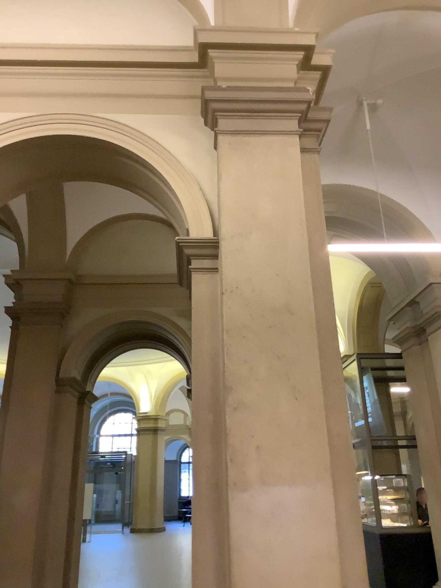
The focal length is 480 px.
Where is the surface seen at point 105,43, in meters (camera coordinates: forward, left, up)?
(3.64, 0.86, 1.84)

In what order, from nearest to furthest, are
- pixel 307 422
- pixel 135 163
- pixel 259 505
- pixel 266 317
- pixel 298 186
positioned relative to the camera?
pixel 259 505 < pixel 307 422 < pixel 266 317 < pixel 298 186 < pixel 135 163

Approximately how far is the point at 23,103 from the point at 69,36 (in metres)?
0.70

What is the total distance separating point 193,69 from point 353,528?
3.22m

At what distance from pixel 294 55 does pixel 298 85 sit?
0.23 meters

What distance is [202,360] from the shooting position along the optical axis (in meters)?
2.80

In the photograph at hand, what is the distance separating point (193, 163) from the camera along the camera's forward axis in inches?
133

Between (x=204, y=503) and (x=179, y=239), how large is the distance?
5.24 feet

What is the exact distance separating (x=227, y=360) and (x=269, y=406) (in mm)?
333

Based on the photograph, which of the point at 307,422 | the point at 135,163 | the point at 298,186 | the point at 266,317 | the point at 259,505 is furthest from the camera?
the point at 135,163

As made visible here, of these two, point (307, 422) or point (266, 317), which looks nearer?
point (307, 422)

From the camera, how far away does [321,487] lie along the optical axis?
8.31 ft

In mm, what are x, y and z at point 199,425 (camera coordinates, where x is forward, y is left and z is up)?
(2682, 109, -760)

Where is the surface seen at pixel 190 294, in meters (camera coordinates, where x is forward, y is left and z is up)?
(3.06, 0.18, -0.04)

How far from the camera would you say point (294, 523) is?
93.0 inches

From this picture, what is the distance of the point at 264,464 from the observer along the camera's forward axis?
2473 mm

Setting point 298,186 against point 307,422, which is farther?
point 298,186

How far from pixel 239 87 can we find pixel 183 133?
1.63 ft

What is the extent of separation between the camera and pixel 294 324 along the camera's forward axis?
2775mm

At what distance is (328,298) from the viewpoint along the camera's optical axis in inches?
121

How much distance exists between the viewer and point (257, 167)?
317 centimetres

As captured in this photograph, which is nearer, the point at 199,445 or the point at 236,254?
the point at 199,445

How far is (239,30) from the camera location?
354 cm
